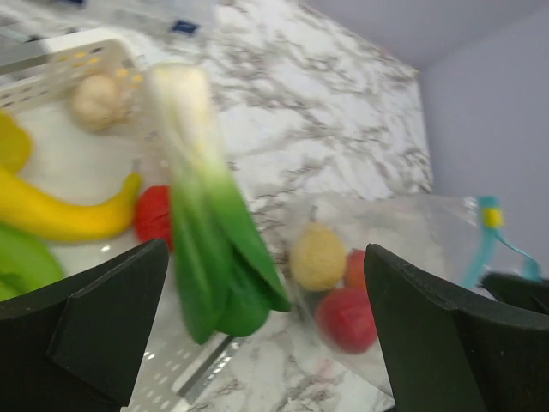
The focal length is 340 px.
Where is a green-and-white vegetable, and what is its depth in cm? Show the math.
Position in the image: (206, 240)
Edge pixels: (166, 63), (243, 336)
Span in the image = √((243 - 166)² + (336 - 63)²) = 284 px
Actual span ≈ 23.1 cm
Distance from the camera = focal length × actual span / span in the image = 340 × 23.1 / 284 = 27.7 cm
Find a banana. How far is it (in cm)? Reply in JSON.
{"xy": [60, 215], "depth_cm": 26.0}
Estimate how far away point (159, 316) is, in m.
0.346
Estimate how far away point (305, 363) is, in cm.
46.1
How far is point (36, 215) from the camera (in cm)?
24.6
